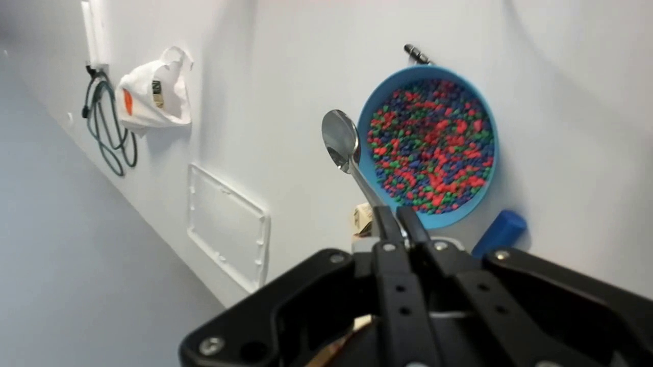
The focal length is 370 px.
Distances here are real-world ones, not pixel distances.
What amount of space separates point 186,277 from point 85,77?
1078 millimetres

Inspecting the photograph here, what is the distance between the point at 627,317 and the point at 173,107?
3.302 ft

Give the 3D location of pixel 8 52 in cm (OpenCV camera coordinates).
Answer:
(-281.6, -117.6, 328.8)

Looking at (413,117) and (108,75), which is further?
(108,75)

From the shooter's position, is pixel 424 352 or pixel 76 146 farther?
pixel 76 146

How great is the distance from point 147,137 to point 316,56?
0.816m

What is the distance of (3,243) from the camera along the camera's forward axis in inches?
41.65

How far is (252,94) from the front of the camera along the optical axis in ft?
2.406

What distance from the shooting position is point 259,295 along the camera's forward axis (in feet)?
0.337

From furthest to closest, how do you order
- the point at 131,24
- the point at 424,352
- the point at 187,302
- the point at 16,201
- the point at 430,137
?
1. the point at 16,201
2. the point at 131,24
3. the point at 187,302
4. the point at 430,137
5. the point at 424,352

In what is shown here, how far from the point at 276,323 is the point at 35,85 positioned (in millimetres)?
3156

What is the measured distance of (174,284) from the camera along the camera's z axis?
3.349ft

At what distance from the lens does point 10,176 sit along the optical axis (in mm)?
1429

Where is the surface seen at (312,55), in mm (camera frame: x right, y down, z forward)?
(-27, -208, 596)

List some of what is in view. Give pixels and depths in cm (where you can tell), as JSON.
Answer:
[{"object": "spoon", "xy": [340, 137]}, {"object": "cereal", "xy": [434, 148], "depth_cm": 43.6}]

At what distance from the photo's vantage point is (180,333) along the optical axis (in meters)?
0.866

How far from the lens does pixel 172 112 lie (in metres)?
0.953

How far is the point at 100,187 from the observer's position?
4.820 feet
